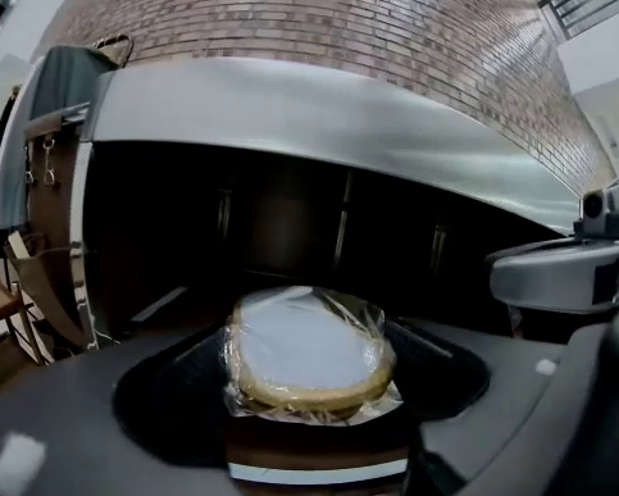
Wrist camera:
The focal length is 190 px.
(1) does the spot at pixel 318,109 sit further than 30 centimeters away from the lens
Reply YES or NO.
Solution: NO.
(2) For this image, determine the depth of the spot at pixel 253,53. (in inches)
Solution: Approximately 20.2 inches.
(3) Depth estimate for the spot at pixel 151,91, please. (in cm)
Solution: Approximately 10.9 centimeters.
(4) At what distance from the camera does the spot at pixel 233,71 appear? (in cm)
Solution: Approximately 11.2 centimeters.
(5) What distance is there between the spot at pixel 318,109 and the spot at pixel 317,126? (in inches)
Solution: Approximately 0.6 inches.
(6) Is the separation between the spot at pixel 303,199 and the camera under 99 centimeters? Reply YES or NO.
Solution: YES.
